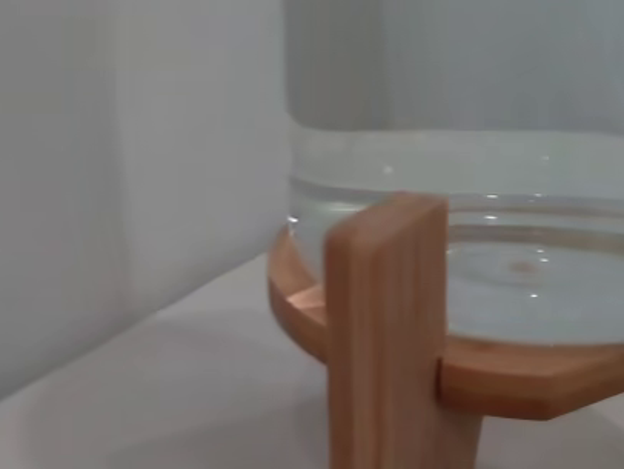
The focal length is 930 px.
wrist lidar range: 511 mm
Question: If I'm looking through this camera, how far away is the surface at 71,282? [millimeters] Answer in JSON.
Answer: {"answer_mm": 441}

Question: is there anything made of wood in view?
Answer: Yes, there is.

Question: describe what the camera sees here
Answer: A clear container with clear liquid in it sits in a brown wooden stand on a pale surface, next to a grey wall.

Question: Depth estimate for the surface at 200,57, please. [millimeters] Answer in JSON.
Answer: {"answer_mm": 479}

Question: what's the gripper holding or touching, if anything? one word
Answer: Nothing

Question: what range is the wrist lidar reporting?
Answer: The wrist lidar reads 511 mm.

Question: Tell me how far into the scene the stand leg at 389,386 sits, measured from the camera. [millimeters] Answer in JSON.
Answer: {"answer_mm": 202}

